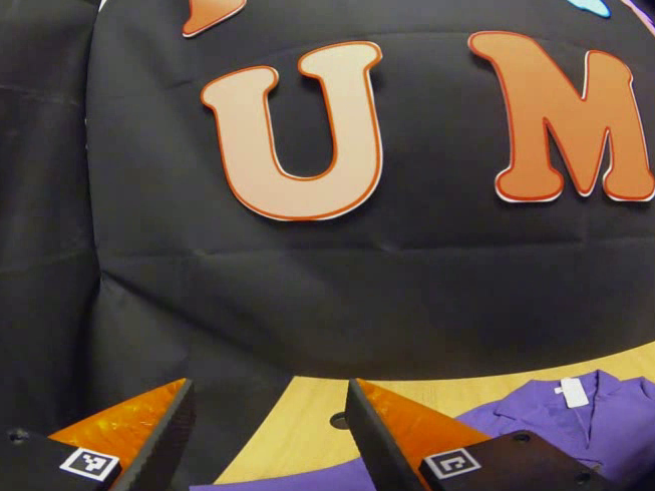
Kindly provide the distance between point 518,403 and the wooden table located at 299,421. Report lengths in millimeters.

408

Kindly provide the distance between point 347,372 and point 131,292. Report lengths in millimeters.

543

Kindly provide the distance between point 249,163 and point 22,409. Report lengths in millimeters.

769

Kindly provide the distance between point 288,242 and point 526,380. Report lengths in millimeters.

595

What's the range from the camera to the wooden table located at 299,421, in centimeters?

50

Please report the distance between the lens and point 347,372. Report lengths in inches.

25

